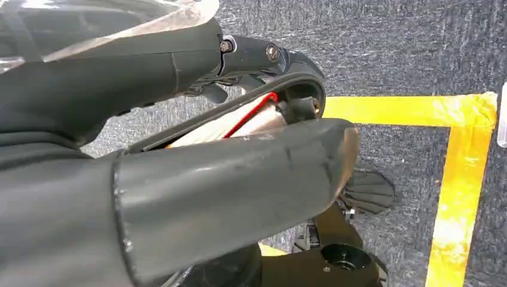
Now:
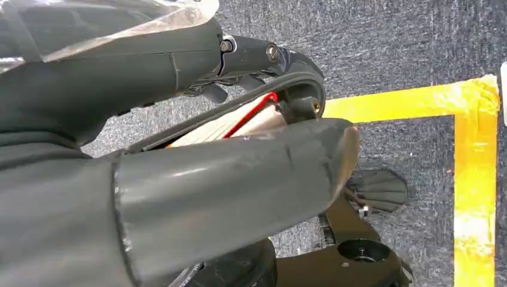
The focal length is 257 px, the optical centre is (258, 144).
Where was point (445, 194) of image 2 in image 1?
[430, 202]
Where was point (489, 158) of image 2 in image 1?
[476, 174]
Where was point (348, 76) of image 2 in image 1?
[352, 75]
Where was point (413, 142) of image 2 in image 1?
[406, 149]
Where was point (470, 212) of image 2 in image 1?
[451, 222]
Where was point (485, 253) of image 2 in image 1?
[458, 261]
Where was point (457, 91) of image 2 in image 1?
[457, 104]
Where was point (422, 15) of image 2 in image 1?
[434, 23]
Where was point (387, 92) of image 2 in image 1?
[388, 97]
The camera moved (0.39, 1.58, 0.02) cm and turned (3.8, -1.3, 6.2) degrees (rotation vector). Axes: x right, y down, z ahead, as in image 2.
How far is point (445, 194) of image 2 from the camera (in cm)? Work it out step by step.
Same point in image 1: (430, 202)
Lens distortion: small
Without the rotation = (430, 202) rotated by (-3.8, 1.3, -6.2) degrees = (448, 201)
Shift in y = 201 − 194 = 7 px, too small to triangulate
Estimated depth ≈ 51.4 cm
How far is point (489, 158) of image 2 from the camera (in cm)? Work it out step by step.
Same point in image 1: (476, 174)
Lens distortion: small
Without the rotation = (476, 174) rotated by (-3.8, 1.3, -6.2) degrees = (491, 167)
Shift in y = 167 − 158 = 9 px, too small to triangulate
Estimated depth ≈ 47.2 cm
